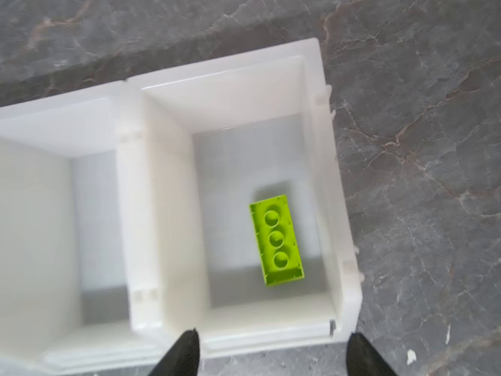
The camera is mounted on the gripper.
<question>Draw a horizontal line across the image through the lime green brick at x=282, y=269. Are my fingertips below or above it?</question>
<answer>Below.</answer>
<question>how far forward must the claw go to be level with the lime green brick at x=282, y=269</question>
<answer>94 mm.</answer>
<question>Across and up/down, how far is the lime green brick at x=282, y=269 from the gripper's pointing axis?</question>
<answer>Right 8 mm, down 49 mm.</answer>
